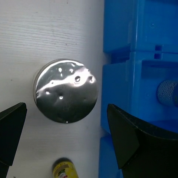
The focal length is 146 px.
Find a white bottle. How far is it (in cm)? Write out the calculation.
Position in the image: (66, 91)
Endpoints: (33, 91), (97, 91)
Apparent size = 97 - 33 = 64 px
True size ≈ 5.8 cm
Depth = focal length · true size / apparent size = 146 · 5.8 / 64 = 13.2 cm
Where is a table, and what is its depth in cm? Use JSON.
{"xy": [10, 44], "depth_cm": 24.6}
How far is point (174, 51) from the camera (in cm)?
19.6
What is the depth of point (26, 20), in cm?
24.7
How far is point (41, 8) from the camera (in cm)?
25.1
